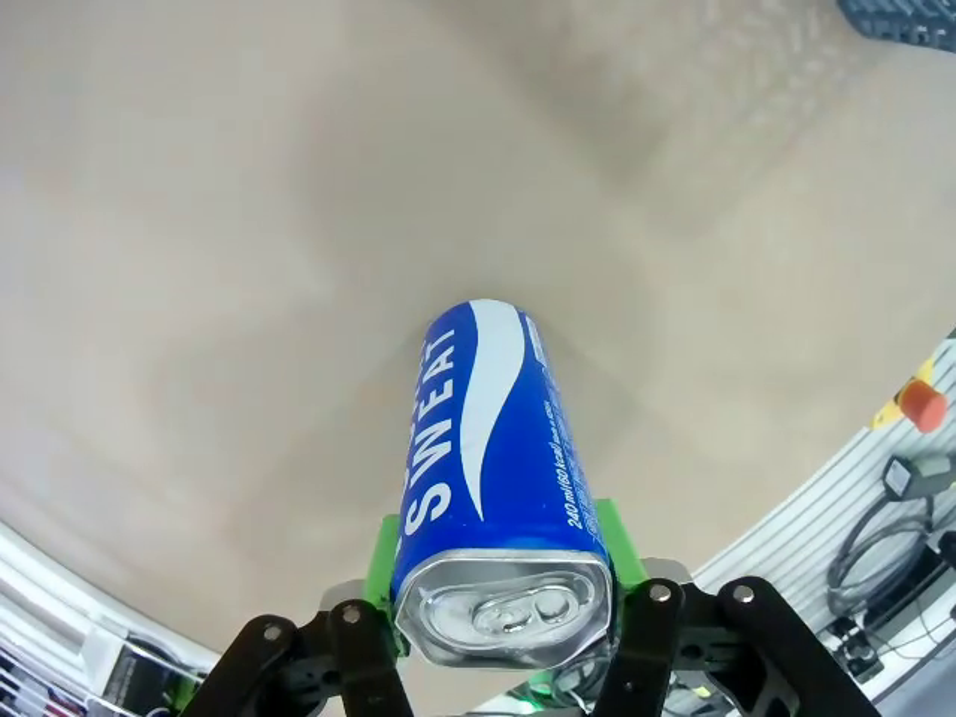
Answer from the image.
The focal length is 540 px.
[INFO] estimated width of the can near column 502, row 583: 44mm.
[INFO] estimated depth of the can near column 502, row 583: 105mm.
